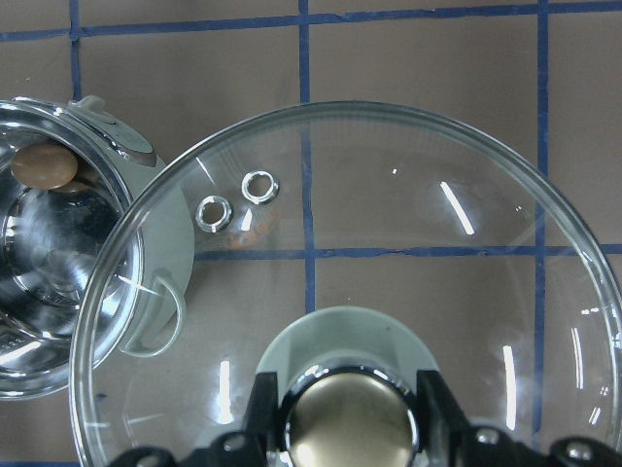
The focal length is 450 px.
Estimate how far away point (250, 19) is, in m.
0.457
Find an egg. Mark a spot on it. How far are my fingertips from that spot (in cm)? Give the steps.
Where the fingertips would meet: pixel (347, 399), depth ≈ 16.0 cm
Egg: pixel (46, 165), depth ≈ 41.2 cm
Forward = object depth − fingertip depth = 41.2 − 16.0 = 25.2 cm
Right of the fingertips ≈ -26.0 cm
Down from the fingertips ≈ -11.9 cm
Distance = √(forward² + right² + down²) = √(25.2² + (-26.0)² + (-11.9)²) = 38.1 cm
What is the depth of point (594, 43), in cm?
43.6
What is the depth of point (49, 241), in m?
0.452
